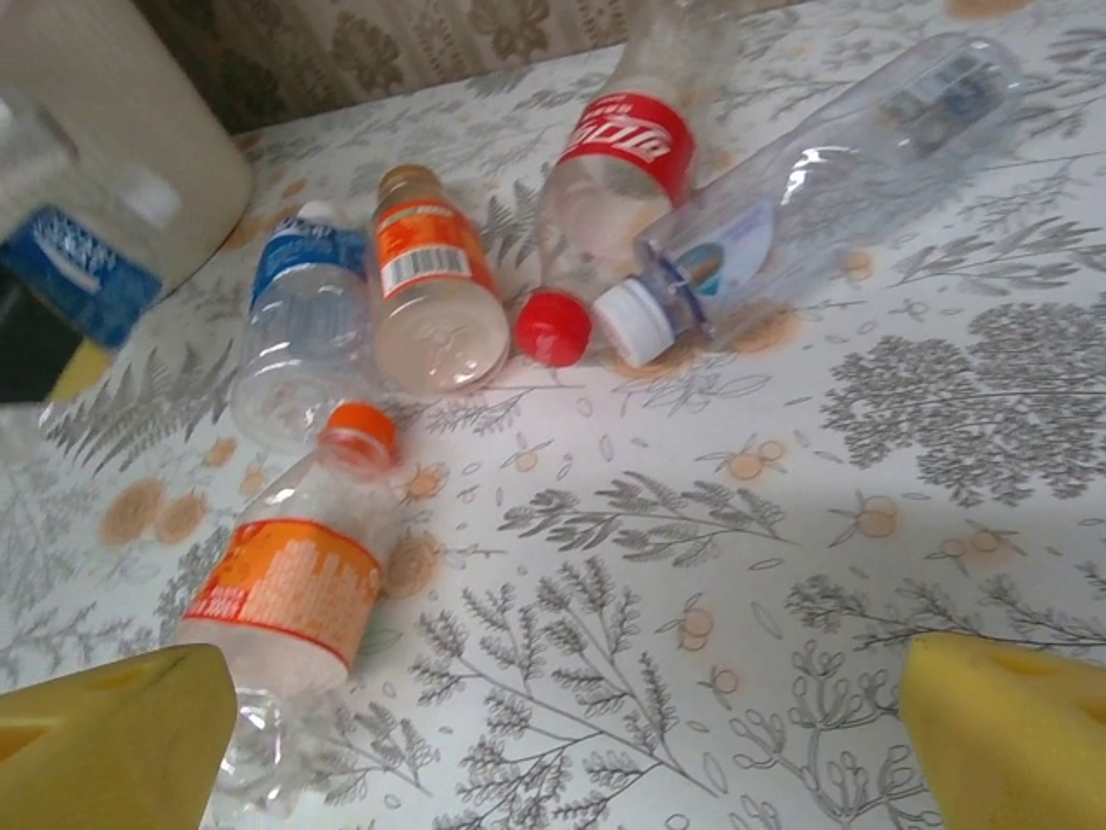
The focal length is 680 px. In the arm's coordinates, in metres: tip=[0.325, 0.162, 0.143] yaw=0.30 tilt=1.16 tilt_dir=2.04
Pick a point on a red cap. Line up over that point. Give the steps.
Red cap: at (555, 320)
Where the gripper would land: (730, 817)
Gap right in the image ≈ -0.031 m
Gap up in the image ≈ 0.166 m
Image right, in the arm's axes = (cos(yaw), sin(yaw)) = (cos(0.30), sin(0.30)) = (0.955, 0.296)
Image up, in the arm's axes = (-sin(yaw), cos(yaw)) = (-0.296, 0.955)
Move = gap right * image right + gap up * image up = -0.031 * (0.955, 0.296) + 0.166 * (-0.296, 0.955) = (-0.079, 0.149) m
New position = tip + move = (0.325, 0.162) + (-0.079, 0.149) = (0.246, 0.311) m
Length of the move = sqrt((-0.079)^2 + 0.149^2) = 0.169 m
Lined up to begin with (within 0.02 m)? 0.169 >= 0.02, so no
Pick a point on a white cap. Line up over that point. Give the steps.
White cap: at (628, 312)
Where the gripper would land: (730, 817)
Gap right in the image ≈ -0.003 m
Gap up in the image ≈ 0.160 m
Image right, in the arm's axes = (cos(yaw), sin(yaw)) = (cos(0.30), sin(0.30)) = (0.955, 0.296)
Image up, in the arm's axes = (-sin(yaw), cos(yaw)) = (-0.296, 0.955)
Move = gap right * image right + gap up * image up = -0.003 * (0.955, 0.296) + 0.160 * (-0.296, 0.955) = (-0.050, 0.152) m
New position = tip + move = (0.325, 0.162) + (-0.050, 0.152) = (0.275, 0.314) m
Length of the move = sqrt((-0.050)^2 + 0.152^2) = 0.160 m
Lined up to begin with (within 0.02 m)? 0.160 >= 0.02, so no
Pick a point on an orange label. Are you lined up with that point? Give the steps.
Orange label: at (294, 578)
Where the gripper would land: (730, 817)
Gap right in the image ≈ -0.126 m
Gap up in the image ≈ 0.071 m
Image right, in the arm's axes = (cos(yaw), sin(yaw)) = (cos(0.30), sin(0.30)) = (0.955, 0.296)
Image up, in the arm's axes = (-sin(yaw), cos(yaw)) = (-0.296, 0.955)
Move = gap right * image right + gap up * image up = -0.126 * (0.955, 0.296) + 0.071 * (-0.296, 0.955) = (-0.141, 0.031) m
New position = tip + move = (0.325, 0.162) + (-0.141, 0.031) = (0.184, 0.193) m
Length of the move = sqrt((-0.141)^2 + 0.031^2) = 0.144 m
Lined up (within 0.02 m)? 0.144 >= 0.02, so no
